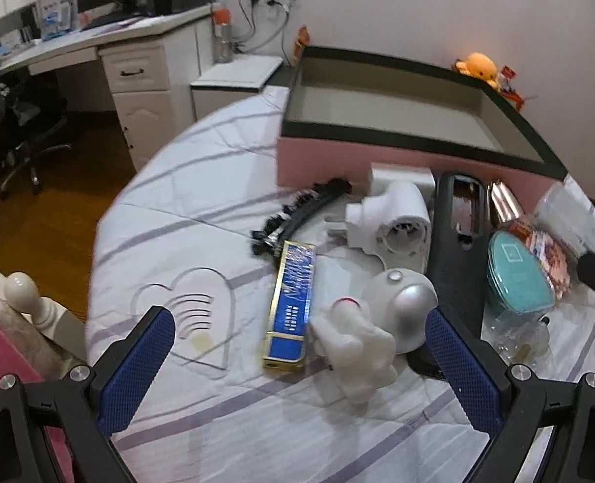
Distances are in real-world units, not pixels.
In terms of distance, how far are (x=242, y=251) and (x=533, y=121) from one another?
1.751 metres

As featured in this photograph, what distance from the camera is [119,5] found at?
0.991m

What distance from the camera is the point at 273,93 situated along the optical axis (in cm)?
36.2

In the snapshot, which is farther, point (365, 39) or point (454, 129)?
point (365, 39)

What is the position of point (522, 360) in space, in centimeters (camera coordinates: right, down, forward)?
(14.3, 7.9, 14.3)

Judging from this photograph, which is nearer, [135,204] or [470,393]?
[470,393]

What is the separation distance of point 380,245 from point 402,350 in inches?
2.87

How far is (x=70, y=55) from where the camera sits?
78.4cm

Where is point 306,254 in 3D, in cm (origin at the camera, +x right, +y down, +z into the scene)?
(0.5, 0.8, 18.7)

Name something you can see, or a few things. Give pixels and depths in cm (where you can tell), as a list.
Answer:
- white desk [133,60]: 82.5 cm
- office chair [10,119]
- white bedpost [27,291]
- teal egg-shaped case [519,279]: 16.0 cm
- long black case [460,242]: 17.8 cm

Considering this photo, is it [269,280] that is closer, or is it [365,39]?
[269,280]

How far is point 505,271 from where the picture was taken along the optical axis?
6.47 inches

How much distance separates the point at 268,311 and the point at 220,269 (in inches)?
1.63

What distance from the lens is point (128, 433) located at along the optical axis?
0.392 feet

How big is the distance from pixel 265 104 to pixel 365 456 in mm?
357

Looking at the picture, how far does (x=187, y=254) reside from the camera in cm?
19.3

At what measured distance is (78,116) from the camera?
1.678 metres

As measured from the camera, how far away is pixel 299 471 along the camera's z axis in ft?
0.379
